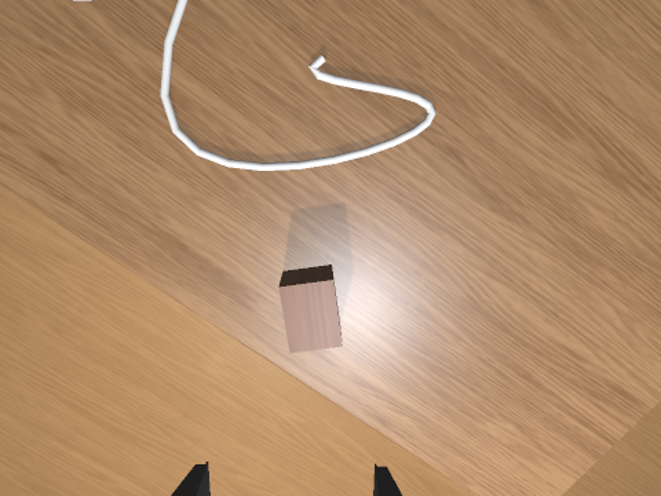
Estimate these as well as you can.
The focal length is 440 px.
Between pixel (609, 317) and the block near (310, 309), the one that lies farther from the camera is pixel (609, 317).
Of the two, pixel (634, 269) and pixel (321, 77), the farther is pixel (634, 269).
Pixel (258, 262) has a depth from the camera of twenty-eight centimetres.
The camera is separated from pixel (550, 32) by twenty-five centimetres.
The distance separating pixel (7, 422) and the block near (310, 309) is roughly one hundred nineteen centimetres.
The estimated depth of pixel (124, 405) from the camera is one hundred five centimetres.
The image puts pixel (7, 422) at a depth of one hundred six centimetres.
